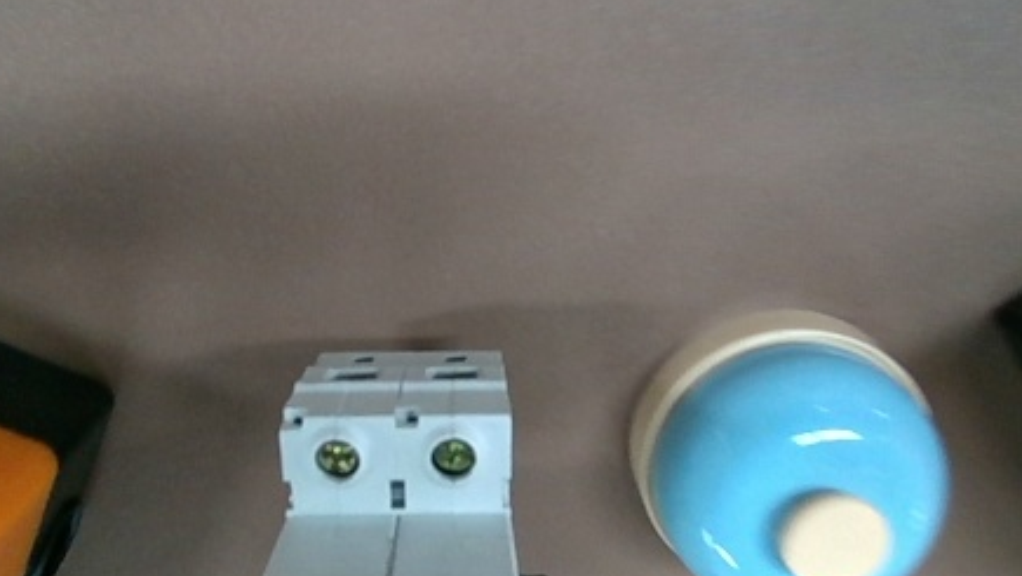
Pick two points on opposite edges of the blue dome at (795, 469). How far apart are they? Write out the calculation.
Real span ≈ 5.6 cm
Endpoints: (688, 370), (908, 575)
Apparent span = √((908 - 688)² + (575 - 370)²) = 301 px
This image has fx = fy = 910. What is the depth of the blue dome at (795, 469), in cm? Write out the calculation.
Depth = focal length · real span / apparent span = 910 · 5.6 / 301 = 16.9 cm
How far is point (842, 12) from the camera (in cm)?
17.6
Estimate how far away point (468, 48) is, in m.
0.18
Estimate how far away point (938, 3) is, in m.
0.18
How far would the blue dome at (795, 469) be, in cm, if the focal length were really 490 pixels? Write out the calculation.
Depth = focal length · real span / apparent span = 490 · 5.6 / 301 = 9.1 cm
